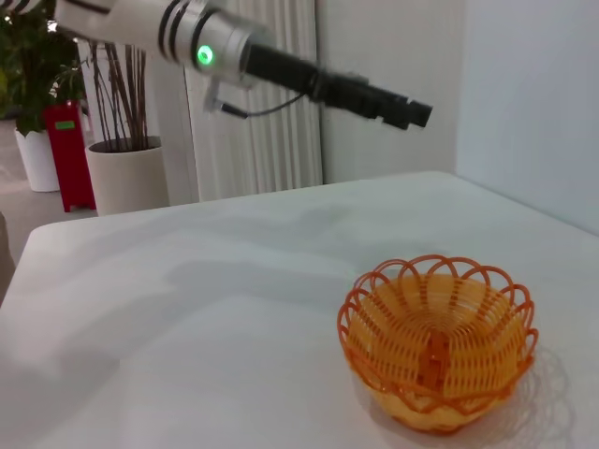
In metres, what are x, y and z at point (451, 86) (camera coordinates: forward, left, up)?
(1.044, -0.267, 0.255)

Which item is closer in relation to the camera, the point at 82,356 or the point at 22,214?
the point at 82,356

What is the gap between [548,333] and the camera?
42.6 cm

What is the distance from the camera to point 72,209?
8.746 feet

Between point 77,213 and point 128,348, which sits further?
point 77,213

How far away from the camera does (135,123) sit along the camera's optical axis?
2.341 meters

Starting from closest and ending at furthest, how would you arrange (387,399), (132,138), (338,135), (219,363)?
(387,399), (219,363), (338,135), (132,138)

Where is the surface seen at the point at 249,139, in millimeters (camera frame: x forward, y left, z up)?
(1755, 174, 266)

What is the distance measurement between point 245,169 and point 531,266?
4.380ft

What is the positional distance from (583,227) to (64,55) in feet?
8.386

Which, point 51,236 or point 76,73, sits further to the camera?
point 76,73

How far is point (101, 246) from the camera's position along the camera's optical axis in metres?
0.644

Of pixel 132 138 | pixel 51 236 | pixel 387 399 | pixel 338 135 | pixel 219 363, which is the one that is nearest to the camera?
pixel 387 399

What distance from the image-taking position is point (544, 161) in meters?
0.652

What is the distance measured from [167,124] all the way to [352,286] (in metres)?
1.596

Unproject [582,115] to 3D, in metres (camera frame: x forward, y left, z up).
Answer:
(0.593, -0.287, 0.114)

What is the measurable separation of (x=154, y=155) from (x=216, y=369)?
1.775 metres

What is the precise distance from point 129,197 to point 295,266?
168.1 cm

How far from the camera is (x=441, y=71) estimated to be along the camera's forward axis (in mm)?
1072

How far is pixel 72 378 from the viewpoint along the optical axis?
40.7 centimetres

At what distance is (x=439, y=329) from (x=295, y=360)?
0.355ft

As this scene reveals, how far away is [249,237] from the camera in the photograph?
64.5 centimetres

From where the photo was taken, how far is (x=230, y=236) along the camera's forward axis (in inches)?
25.67
